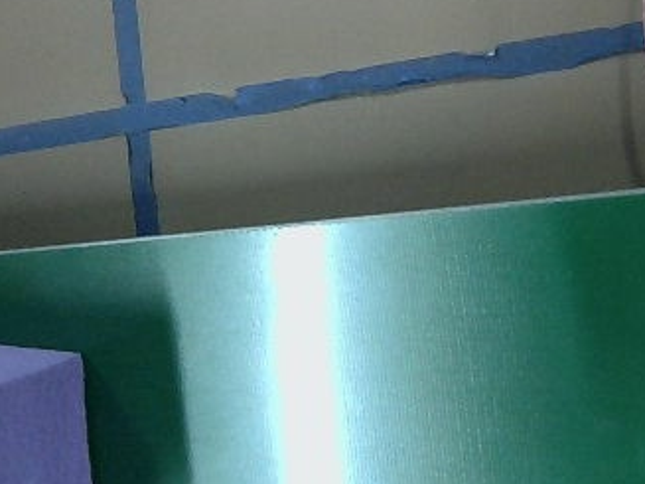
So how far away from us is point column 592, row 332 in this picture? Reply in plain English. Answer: Its depth is about 19.2 cm.
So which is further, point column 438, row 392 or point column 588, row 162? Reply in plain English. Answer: Point column 588, row 162, by depth.
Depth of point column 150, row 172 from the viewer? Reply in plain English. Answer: Point column 150, row 172 sits about 32.6 cm away.
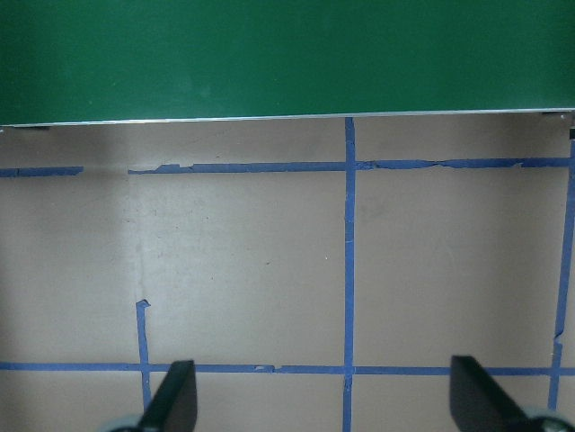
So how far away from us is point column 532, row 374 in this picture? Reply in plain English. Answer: Its depth is about 48.2 cm.
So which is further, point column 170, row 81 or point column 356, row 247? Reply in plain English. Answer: Point column 356, row 247, by depth.
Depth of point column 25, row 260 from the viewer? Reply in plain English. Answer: Point column 25, row 260 sits about 49.4 cm away.
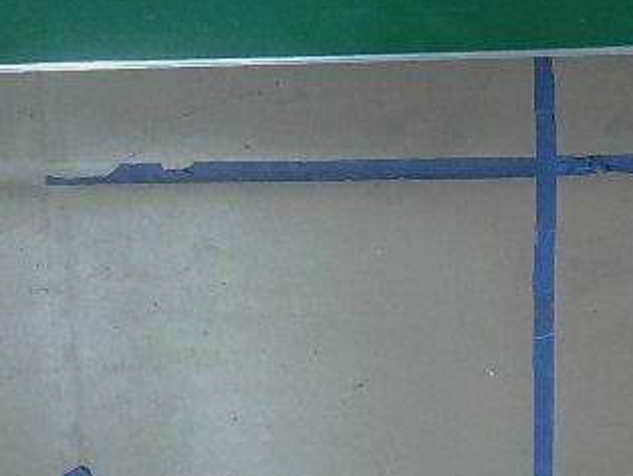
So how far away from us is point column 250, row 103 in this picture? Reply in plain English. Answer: Its depth is about 46.9 cm.
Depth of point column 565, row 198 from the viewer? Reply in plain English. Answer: Point column 565, row 198 sits about 45.0 cm away.
